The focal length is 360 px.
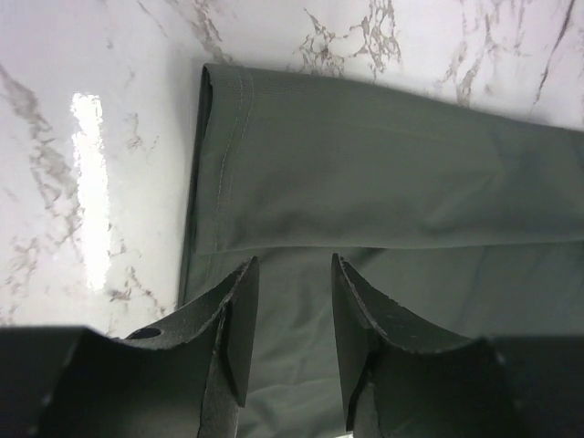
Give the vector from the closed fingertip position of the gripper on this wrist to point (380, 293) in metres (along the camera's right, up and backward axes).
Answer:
(0.026, -0.002, 0.046)

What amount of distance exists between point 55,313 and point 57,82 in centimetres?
13.2

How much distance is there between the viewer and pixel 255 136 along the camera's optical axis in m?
0.21

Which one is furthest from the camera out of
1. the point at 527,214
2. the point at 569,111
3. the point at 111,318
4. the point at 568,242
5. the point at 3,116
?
the point at 568,242

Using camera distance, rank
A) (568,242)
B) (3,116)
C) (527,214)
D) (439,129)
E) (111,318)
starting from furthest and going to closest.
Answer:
(568,242) → (527,214) → (439,129) → (111,318) → (3,116)

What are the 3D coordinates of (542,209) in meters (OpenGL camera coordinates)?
(0.227, 0.010, -0.327)

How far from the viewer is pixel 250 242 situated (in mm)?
237

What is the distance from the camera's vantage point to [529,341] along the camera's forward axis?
1.31 inches

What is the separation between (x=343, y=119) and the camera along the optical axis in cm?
22.6

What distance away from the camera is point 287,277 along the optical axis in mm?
259

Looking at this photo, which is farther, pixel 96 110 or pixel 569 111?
pixel 569 111

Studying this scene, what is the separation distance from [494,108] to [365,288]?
22.6 cm

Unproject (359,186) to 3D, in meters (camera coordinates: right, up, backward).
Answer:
(0.044, 0.024, -0.249)

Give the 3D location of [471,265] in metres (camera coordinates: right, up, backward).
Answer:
(0.158, -0.041, -0.323)

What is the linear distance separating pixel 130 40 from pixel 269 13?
7.2 centimetres

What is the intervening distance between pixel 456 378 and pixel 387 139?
0.22m

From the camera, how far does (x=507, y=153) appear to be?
0.936 ft

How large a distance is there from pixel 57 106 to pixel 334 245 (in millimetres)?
184

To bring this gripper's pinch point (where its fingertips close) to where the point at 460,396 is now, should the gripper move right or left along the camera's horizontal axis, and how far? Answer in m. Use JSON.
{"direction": "right", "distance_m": 0.020}

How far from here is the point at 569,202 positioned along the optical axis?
33.7 cm

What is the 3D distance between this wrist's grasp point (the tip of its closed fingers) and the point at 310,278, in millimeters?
120

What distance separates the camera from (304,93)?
0.687ft

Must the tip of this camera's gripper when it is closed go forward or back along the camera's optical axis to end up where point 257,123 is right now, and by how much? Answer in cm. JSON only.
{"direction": "forward", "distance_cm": 5.8}

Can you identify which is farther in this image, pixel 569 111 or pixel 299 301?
pixel 569 111

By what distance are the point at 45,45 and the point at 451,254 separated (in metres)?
0.31

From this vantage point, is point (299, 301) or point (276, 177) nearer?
point (276, 177)

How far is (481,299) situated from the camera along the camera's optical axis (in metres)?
0.35
